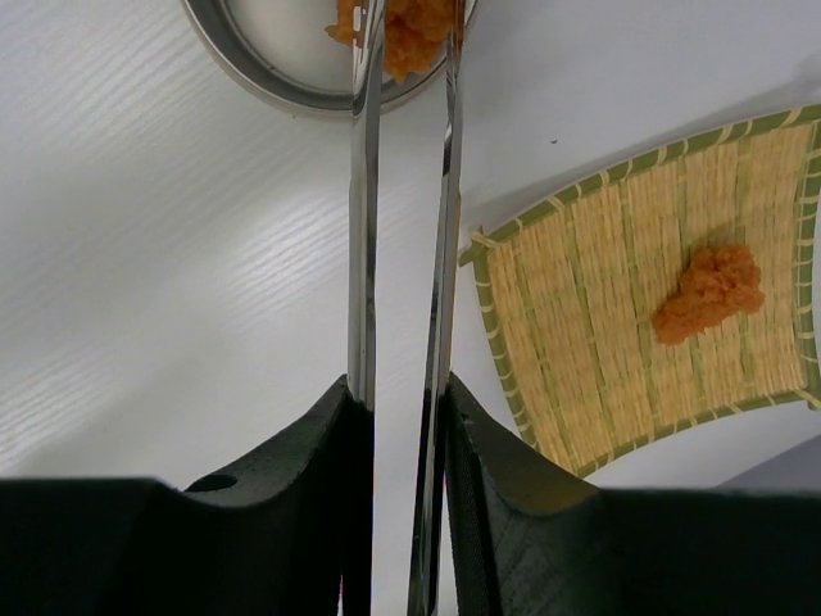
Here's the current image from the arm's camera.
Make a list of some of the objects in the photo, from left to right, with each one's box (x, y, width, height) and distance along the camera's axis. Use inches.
1. round metal pan: [182, 0, 262, 117]; 8.1 in
2. woven bamboo tray: [461, 105, 360, 371]; 11.8 in

